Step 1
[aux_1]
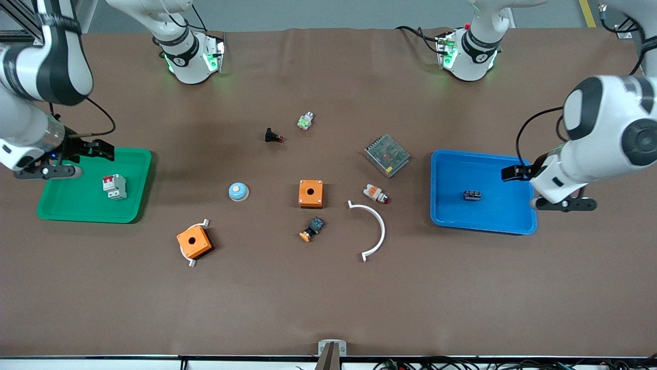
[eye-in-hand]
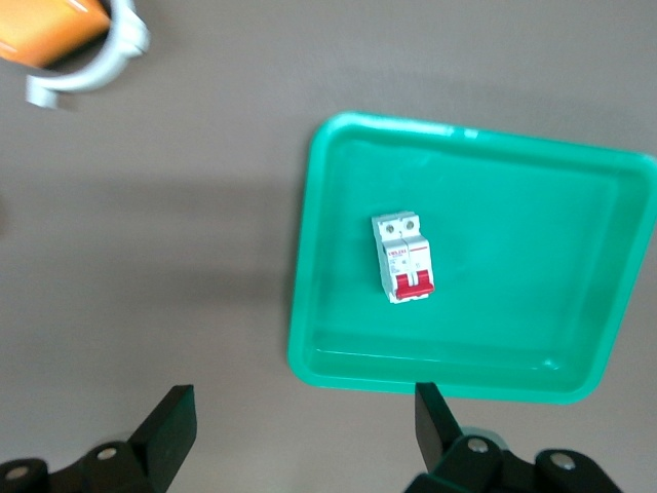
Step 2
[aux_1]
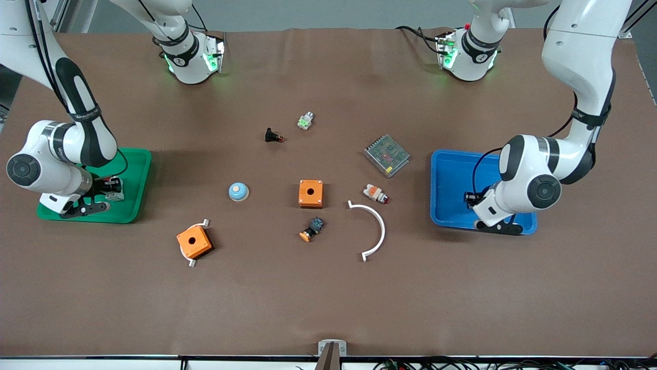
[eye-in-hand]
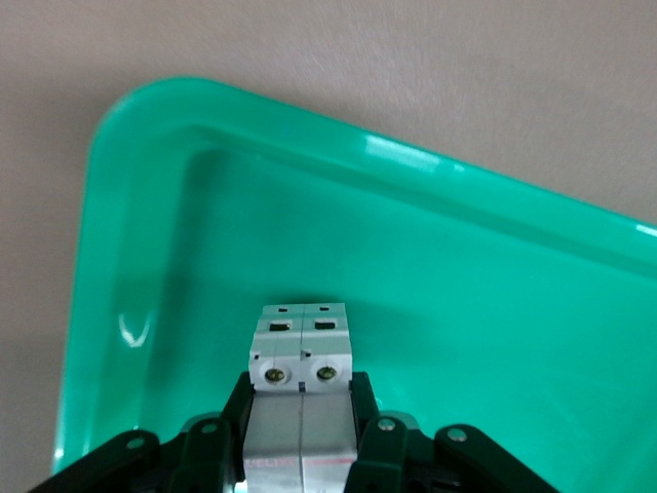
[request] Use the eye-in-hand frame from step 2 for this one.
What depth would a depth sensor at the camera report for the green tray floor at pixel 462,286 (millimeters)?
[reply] The depth is 181 millimetres.
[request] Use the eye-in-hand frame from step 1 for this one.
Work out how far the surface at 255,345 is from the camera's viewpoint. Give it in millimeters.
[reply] Roughly 409 millimetres.
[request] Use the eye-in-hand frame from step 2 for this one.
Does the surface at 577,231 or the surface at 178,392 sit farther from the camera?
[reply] The surface at 178,392 is deeper.
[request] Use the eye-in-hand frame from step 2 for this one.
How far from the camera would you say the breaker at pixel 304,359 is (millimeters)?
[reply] 139 millimetres.
